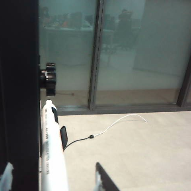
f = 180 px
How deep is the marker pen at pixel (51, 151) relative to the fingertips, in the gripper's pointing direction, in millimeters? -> Approximately 20 millimeters.
